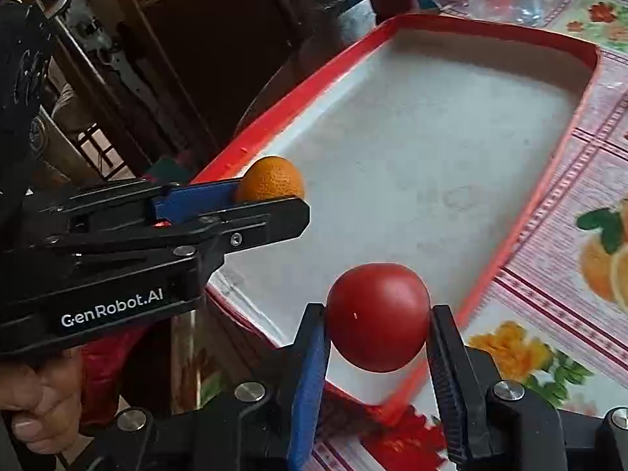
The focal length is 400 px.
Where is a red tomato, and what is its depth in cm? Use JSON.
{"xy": [377, 309], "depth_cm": 10.7}
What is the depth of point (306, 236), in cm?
24.4
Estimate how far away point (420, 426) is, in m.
0.158
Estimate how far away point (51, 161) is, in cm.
54.7
